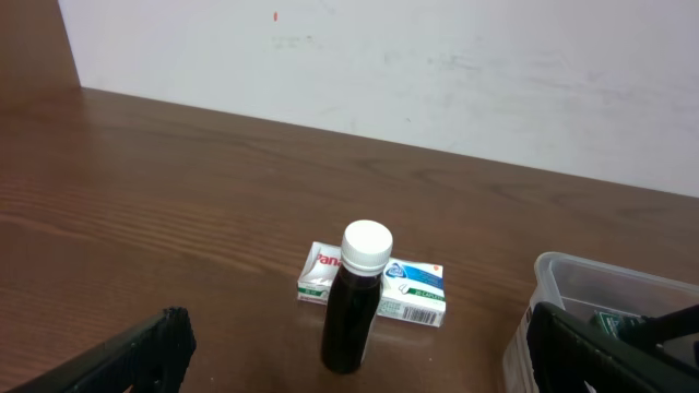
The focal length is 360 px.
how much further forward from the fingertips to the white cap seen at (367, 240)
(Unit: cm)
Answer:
10.6 cm.
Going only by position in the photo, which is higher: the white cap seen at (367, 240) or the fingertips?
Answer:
The white cap seen at (367, 240).
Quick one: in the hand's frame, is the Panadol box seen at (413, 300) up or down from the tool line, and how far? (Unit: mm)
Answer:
Down by 125 mm.
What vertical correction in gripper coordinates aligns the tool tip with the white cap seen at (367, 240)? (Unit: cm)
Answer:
Down by 4.3 cm.
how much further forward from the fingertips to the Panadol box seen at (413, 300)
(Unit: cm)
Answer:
14.6 cm.
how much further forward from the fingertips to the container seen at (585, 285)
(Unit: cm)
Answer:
12.4 cm.
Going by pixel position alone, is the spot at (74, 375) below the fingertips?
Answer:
Yes.
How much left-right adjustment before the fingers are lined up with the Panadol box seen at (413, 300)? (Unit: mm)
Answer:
Right by 50 mm.
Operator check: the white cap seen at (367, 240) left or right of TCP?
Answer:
Right.
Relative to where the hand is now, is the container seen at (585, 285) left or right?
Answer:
Right.
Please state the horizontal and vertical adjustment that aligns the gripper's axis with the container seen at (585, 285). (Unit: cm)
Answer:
Right by 16.5 cm and down by 9.1 cm.
